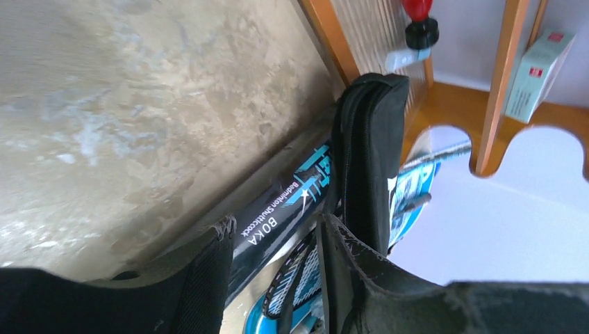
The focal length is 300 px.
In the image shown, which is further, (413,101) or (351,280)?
(413,101)

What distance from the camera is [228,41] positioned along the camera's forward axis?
21.8 centimetres

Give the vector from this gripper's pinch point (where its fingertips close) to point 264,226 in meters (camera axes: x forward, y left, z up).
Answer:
(0.082, 0.019, -0.018)

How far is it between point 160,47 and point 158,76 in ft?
0.058

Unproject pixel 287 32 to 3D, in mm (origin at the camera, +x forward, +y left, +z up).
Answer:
(259, 10, 120)

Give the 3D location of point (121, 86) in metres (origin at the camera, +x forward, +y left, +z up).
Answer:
(0.174, 0.104, 0.049)

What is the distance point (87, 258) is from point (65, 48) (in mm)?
128

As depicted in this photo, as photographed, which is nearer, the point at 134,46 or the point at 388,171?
the point at 134,46

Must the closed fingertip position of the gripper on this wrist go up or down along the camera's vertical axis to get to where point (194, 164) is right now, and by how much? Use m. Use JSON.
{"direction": "up", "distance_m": 0.029}

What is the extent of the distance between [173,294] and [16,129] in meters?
0.142

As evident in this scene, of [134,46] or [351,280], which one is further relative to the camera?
[134,46]

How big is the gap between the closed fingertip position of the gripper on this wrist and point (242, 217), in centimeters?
9.0

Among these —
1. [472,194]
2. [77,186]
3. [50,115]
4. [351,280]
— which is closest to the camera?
[351,280]

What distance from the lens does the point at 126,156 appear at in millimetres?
189

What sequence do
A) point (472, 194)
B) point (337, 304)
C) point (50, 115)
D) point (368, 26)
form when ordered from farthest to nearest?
point (472, 194)
point (368, 26)
point (50, 115)
point (337, 304)

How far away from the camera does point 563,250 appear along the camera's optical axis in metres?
0.761

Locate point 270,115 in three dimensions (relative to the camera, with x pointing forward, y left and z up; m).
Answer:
(0.280, 0.027, 0.051)

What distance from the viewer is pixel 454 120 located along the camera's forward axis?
51.5 centimetres

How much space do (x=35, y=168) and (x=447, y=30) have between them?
50.7cm

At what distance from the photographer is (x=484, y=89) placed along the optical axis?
51.1cm

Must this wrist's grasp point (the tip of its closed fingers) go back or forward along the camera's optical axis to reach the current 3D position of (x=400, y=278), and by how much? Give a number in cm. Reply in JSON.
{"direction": "back", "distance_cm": 7.5}

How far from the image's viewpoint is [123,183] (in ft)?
0.635

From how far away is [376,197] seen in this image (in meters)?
0.252

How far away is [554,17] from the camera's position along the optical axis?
1.116 feet

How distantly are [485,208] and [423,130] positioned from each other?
1.665 ft

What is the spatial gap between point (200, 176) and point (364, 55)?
9.87 inches

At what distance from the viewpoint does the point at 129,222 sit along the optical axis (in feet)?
0.677
